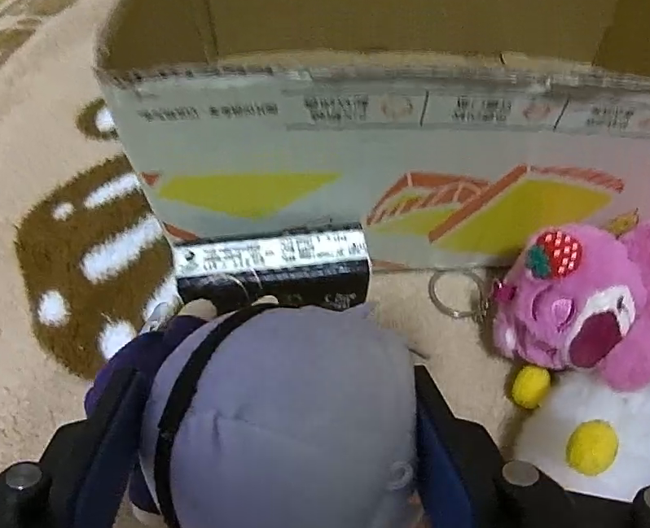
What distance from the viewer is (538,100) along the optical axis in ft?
0.383

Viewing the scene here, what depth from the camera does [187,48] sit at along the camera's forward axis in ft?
0.643

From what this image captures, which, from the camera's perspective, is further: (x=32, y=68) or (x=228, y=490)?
(x=32, y=68)

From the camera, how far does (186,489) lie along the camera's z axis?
3.63 inches

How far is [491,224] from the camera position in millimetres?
173

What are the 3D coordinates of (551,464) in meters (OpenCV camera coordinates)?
(0.071, 0.061, 0.135)

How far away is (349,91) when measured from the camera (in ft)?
0.372

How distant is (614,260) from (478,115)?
7.6 cm

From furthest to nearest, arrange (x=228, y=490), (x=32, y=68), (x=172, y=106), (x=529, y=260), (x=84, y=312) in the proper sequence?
1. (x=32, y=68)
2. (x=84, y=312)
3. (x=529, y=260)
4. (x=172, y=106)
5. (x=228, y=490)

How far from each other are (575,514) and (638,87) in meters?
0.106

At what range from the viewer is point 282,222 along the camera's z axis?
0.537 feet

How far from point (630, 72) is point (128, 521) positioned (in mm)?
328

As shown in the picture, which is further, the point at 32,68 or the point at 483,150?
the point at 32,68

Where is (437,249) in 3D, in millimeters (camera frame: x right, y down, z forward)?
(43, -5, 188)

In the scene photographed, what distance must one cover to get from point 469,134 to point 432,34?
157mm

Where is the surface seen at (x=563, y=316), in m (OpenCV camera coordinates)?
(0.079, 0.017, 0.153)

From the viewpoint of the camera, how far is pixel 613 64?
0.247 meters

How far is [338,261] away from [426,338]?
58mm

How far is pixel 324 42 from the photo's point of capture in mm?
259

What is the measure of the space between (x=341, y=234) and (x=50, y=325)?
130 millimetres

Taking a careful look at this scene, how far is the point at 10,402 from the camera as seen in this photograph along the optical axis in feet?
0.573

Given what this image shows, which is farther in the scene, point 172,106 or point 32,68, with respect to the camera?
point 32,68

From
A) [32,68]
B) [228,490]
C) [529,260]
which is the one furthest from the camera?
[32,68]
